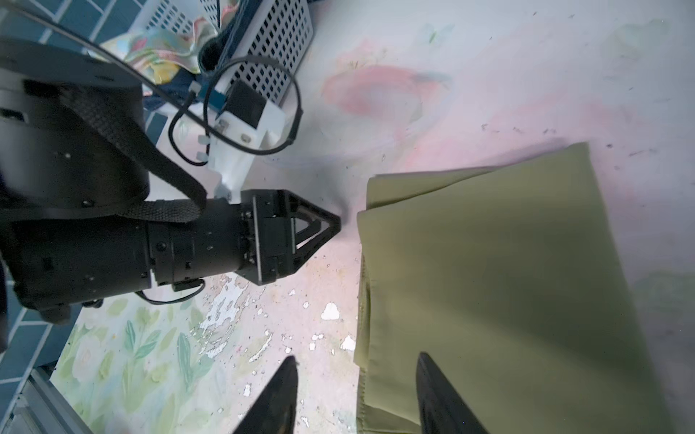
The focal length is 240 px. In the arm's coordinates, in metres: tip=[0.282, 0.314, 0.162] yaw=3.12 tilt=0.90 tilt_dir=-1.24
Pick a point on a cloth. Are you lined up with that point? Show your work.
Cloth: at (493, 285)
Spot straight below the gripper: (413, 343)
Offset right in the picture ≈ 0.070 m
Offset up in the picture ≈ 0.044 m
Picture right, in the arm's axes = (cos(yaw), sin(yaw)) = (cos(3.12), sin(3.12)) = (-1.000, 0.022)
Picture up, in the arm's axes = (-sin(yaw), cos(yaw)) = (-0.022, -1.000)
Move = offset right × picture right + offset up × picture up = 0.070 × (-1.000, 0.022) + 0.044 × (-0.022, -1.000) = (-0.071, -0.042) m
Goal = tip + move = (0.282, 0.314) + (-0.071, -0.042) = (0.211, 0.272) m
Distance to move = √((-0.071)² + (-0.042)²) = 0.082 m
Lined up (within 0.02 m)? 0.082 ≥ 0.02, so no
